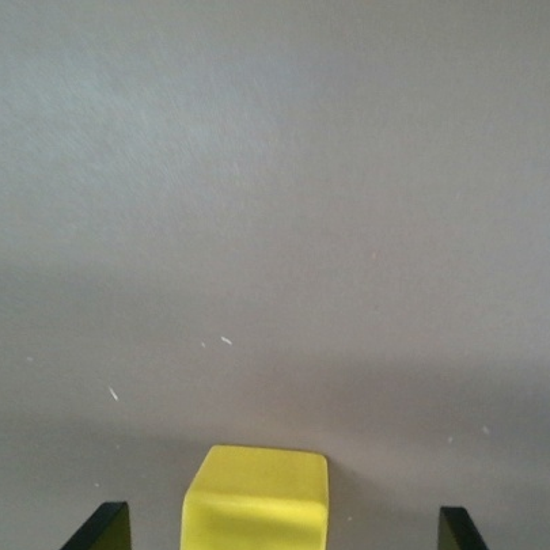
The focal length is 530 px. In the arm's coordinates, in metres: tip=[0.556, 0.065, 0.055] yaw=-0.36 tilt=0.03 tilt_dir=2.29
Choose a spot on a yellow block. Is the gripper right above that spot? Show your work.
Yellow block: pixel (255, 512)
Where the gripper would land: (296, 478)
Gap right in the picture ≈ -0.013 m
Gap up in the picture ≈ -0.006 m
Picture right, in the arm's axes = (cos(yaw), sin(yaw)) = (cos(-0.36), sin(-0.36)) = (0.936, -0.352)
Picture up, in the arm's axes = (-sin(yaw), cos(yaw)) = (0.352, 0.936)
Move = gap right × picture right + gap up × picture up = -0.013 × (0.936, -0.352) + (-0.006) × (0.352, 0.936) = (-0.014, -0.001) m
Goal = tip + move = (0.556, 0.065) + (-0.014, -0.001) = (0.542, 0.064) m
Distance to move = √((-0.014)² + (-0.001)²) = 0.014 m
Lined up (within 0.02 m)? 0.014 < 0.02, so yes
